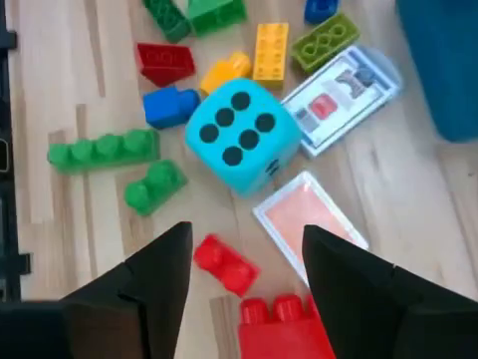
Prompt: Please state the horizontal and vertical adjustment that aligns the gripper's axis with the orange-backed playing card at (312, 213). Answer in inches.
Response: right by 3.1 inches, then down by 3.2 inches

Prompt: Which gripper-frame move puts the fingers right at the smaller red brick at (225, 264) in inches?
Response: left by 0.1 inches, then down by 5.1 inches, then forward by 6.6 inches

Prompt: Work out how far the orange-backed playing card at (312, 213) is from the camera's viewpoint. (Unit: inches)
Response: around 12.1 inches

